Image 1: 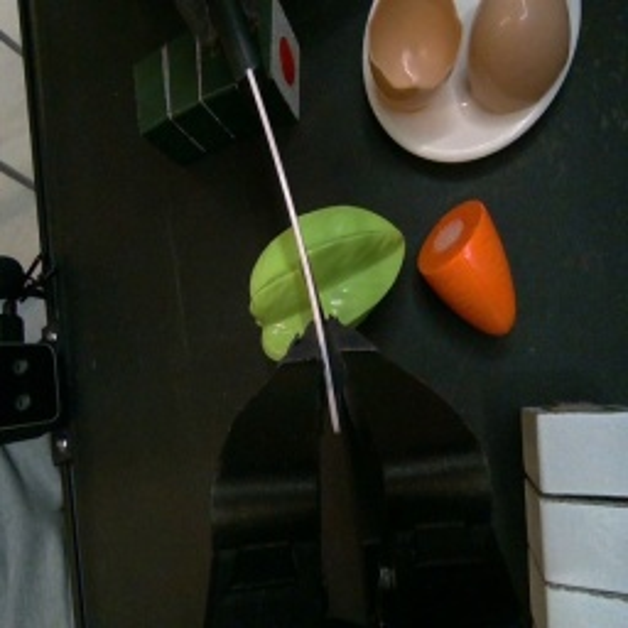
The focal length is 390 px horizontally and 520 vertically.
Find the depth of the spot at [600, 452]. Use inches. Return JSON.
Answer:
{"result_in": 5.3}
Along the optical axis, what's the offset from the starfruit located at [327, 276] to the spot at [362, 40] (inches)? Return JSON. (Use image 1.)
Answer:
{"result_in": 1.9}
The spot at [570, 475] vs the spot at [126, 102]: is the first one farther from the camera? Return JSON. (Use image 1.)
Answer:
{"result": false}
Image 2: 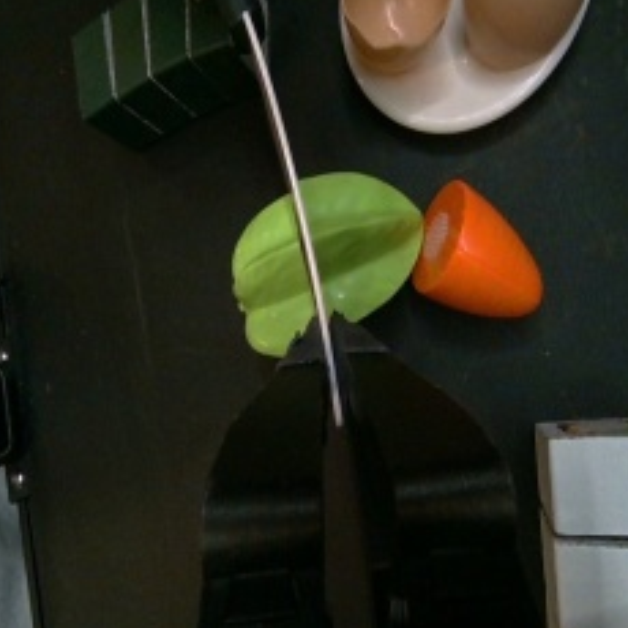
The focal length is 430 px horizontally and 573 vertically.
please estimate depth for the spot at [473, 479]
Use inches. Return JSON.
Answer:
{"result_in": 2.9}
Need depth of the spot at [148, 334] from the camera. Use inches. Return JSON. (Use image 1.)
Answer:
{"result_in": 10.0}
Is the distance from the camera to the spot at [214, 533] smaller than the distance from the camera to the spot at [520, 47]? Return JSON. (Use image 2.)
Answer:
{"result": true}
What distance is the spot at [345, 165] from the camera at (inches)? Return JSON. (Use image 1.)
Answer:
{"result_in": 8.6}
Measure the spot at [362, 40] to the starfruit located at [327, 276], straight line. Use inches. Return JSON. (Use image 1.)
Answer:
{"result_in": 4.7}
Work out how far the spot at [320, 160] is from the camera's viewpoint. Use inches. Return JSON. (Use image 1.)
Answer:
{"result_in": 8.8}
